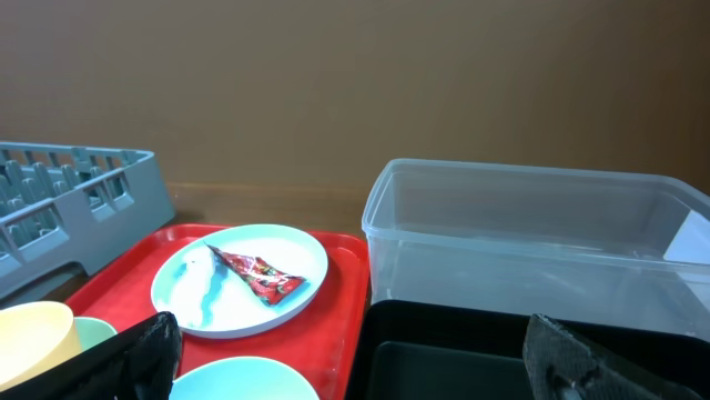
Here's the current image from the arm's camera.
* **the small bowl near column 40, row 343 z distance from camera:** 234 millimeters
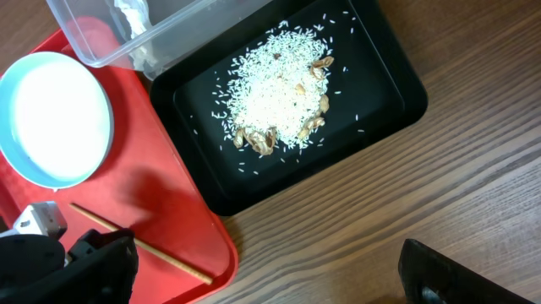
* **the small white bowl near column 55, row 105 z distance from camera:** 384 millimeters
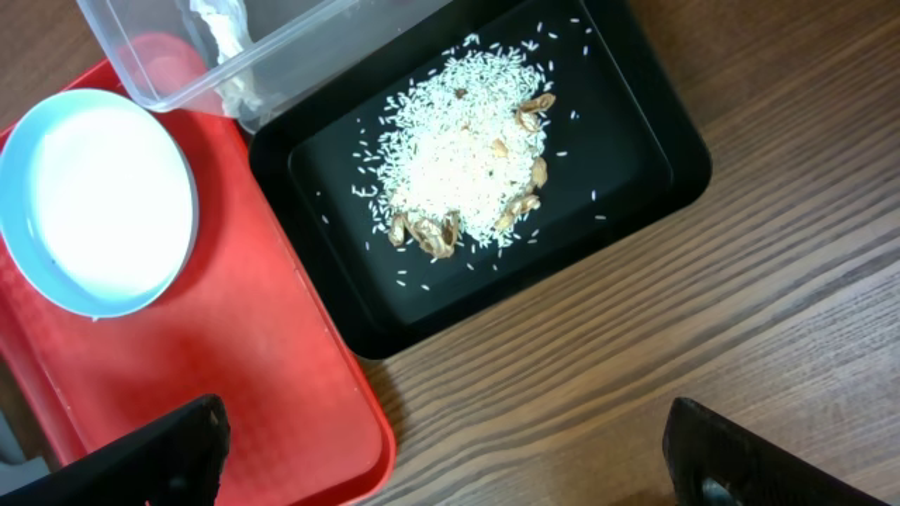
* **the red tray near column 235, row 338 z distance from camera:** 382 millimeters
